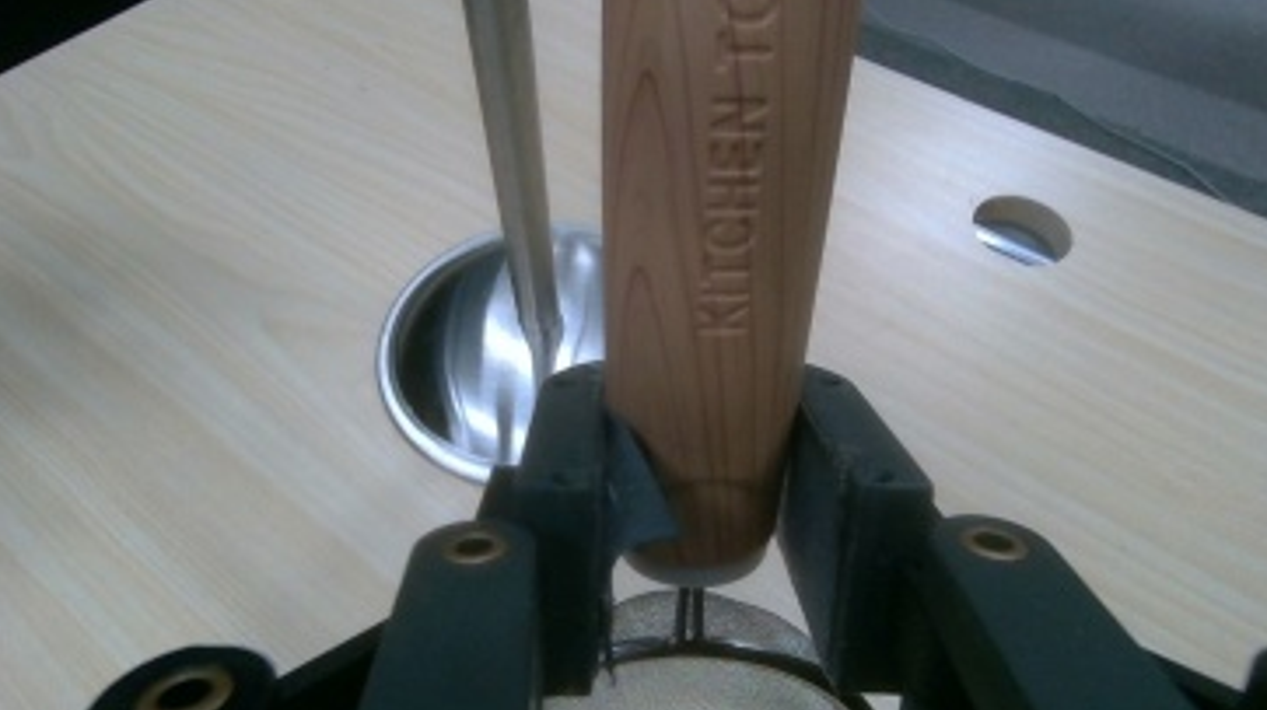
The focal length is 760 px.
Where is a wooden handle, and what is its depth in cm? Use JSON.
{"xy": [729, 26], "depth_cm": 6.9}
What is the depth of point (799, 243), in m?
0.080
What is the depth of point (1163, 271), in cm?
38.3
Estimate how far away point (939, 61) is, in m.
1.654
